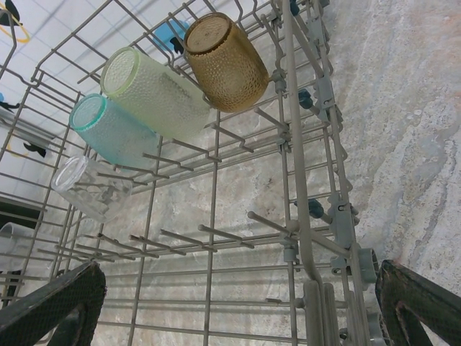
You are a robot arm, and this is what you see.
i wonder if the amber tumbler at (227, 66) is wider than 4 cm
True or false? true
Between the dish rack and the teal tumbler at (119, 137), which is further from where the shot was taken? teal tumbler
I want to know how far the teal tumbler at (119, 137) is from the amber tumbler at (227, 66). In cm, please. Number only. 17.7
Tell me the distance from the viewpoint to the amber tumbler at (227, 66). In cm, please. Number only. 26.7
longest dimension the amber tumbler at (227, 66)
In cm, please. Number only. 9.8
